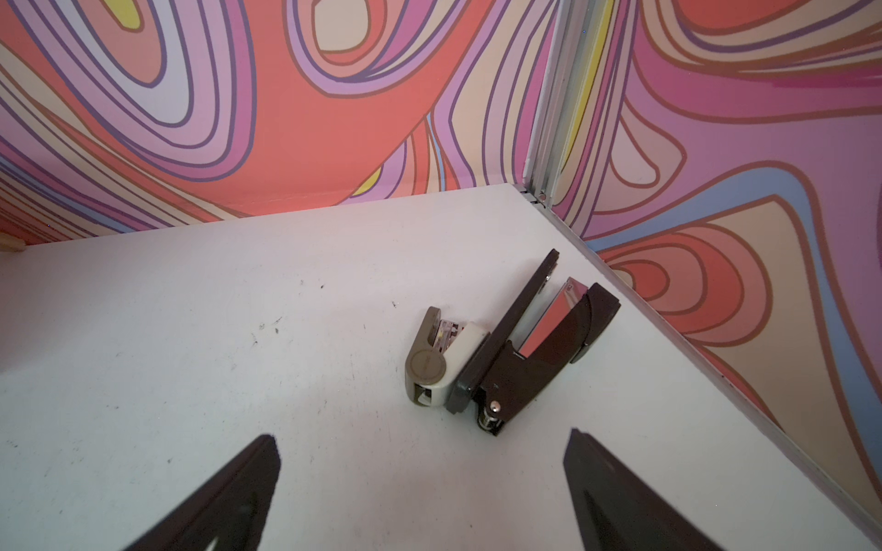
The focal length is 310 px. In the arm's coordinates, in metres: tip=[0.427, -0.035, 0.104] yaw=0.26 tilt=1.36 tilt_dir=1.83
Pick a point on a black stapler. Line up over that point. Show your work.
Black stapler: pixel (534, 344)
Spot straight below the gripper: (427, 540)
Error right in the picture ≈ 0.075 m
Error up in the picture ≈ 0.100 m
Picture right, in the arm's axes = (cos(yaw), sin(yaw)) = (cos(0.26), sin(0.26)) = (0.966, 0.257)
Picture up, in the arm's axes = (-sin(yaw), cos(yaw)) = (-0.257, 0.966)
Move = error right · picture right + error up · picture up = 0.075 · (0.966, 0.257) + 0.100 · (-0.257, 0.966) = (0.047, 0.116) m
Goal = tip + move = (0.427, -0.035) + (0.047, 0.116) = (0.474, 0.081) m
Length of the move = √(0.047² + 0.116²) = 0.125 m
Lined up before the move (within 0.02 m)? 0.125 ≥ 0.02, so no
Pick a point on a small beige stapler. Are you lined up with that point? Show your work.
Small beige stapler: pixel (439, 362)
Spot straight below the gripper: (427, 540)
Error right in the picture ≈ 0.007 m
Error up in the picture ≈ 0.079 m
Picture right, in the arm's axes = (cos(yaw), sin(yaw)) = (cos(0.26), sin(0.26)) = (0.966, 0.257)
Picture up, in the arm's axes = (-sin(yaw), cos(yaw)) = (-0.257, 0.966)
Move = error right · picture right + error up · picture up = 0.007 · (0.966, 0.257) + 0.079 · (-0.257, 0.966) = (-0.014, 0.078) m
Goal = tip + move = (0.427, -0.035) + (-0.014, 0.078) = (0.413, 0.043) m
Length of the move = √((-0.014)² + 0.078²) = 0.079 m
Lined up (within 0.02 m)? 0.079 ≥ 0.02, so no
